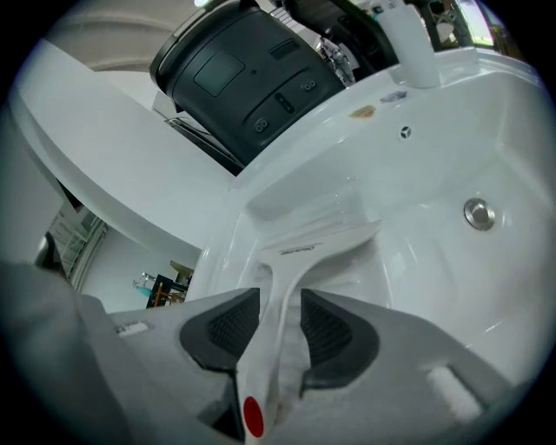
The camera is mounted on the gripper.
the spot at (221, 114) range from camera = 37.1cm
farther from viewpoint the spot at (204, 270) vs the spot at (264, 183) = The spot at (264, 183)
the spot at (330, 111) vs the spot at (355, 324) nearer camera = The spot at (355, 324)
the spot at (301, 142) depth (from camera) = 19.9cm
